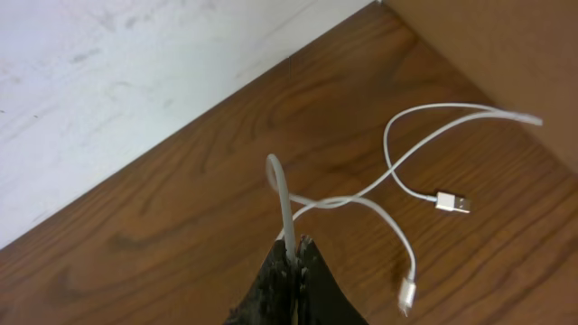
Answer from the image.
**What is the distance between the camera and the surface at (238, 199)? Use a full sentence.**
The distance between the lens and the surface at (238, 199) is 29 centimetres.

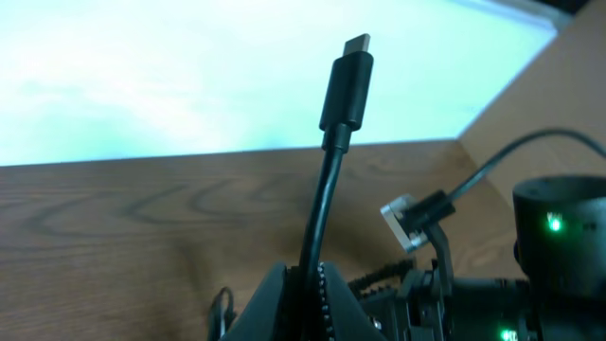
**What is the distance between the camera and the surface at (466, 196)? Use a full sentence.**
The distance between the lens and the surface at (466, 196) is 79 centimetres.

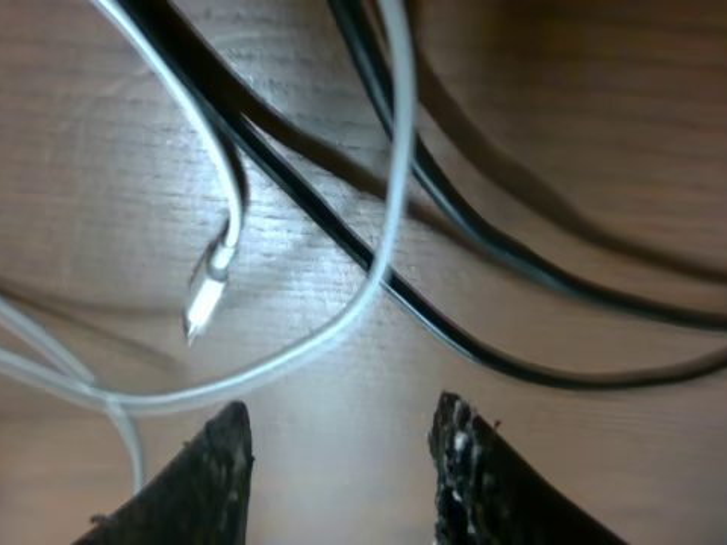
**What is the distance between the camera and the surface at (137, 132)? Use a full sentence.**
The distance between the lens and the surface at (137, 132) is 10 centimetres.

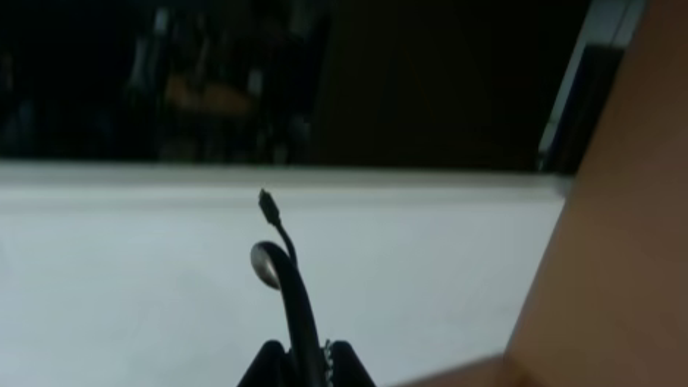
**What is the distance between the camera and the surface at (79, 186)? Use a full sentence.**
The distance between the lens and the surface at (79, 186) is 41 centimetres.

